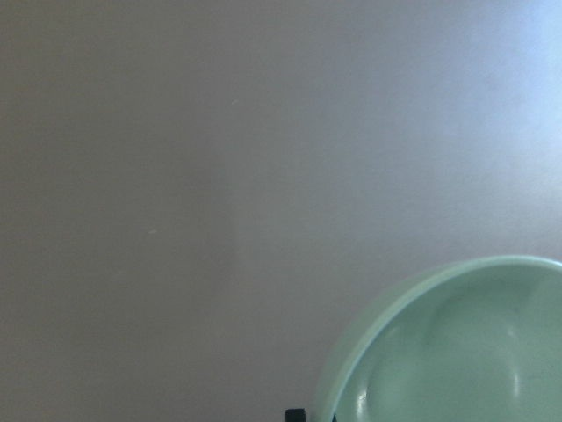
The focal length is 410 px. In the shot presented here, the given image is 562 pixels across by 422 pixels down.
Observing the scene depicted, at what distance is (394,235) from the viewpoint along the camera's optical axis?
33.9cm

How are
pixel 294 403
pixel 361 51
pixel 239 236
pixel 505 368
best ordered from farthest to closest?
pixel 361 51
pixel 294 403
pixel 239 236
pixel 505 368

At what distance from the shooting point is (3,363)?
8.41 inches

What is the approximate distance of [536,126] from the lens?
1.404 ft

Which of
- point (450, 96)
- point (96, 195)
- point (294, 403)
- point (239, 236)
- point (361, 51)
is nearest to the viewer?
point (96, 195)

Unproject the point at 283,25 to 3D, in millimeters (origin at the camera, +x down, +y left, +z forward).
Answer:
(-132, -1, 287)

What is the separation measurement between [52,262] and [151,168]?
76mm

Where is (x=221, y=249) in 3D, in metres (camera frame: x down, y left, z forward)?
(0.024, 0.039, 0.269)

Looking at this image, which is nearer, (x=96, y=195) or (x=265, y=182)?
(x=96, y=195)

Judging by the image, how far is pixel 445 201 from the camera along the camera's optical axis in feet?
1.201

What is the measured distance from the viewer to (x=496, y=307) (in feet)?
0.621

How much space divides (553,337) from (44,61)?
0.954 ft

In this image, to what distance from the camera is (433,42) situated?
35.5 centimetres

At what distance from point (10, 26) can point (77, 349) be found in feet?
0.583

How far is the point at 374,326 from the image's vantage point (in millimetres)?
186

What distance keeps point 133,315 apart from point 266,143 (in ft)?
0.458

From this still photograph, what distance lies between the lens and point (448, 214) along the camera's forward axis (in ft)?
1.208

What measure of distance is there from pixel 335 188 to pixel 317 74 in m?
0.085

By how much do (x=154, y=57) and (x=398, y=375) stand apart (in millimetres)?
221

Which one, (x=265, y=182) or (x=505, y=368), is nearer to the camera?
(x=505, y=368)

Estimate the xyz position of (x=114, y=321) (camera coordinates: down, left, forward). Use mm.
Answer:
(63, 98, 239)

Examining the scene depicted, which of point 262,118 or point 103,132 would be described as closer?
point 103,132

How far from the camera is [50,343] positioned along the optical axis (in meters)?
0.224
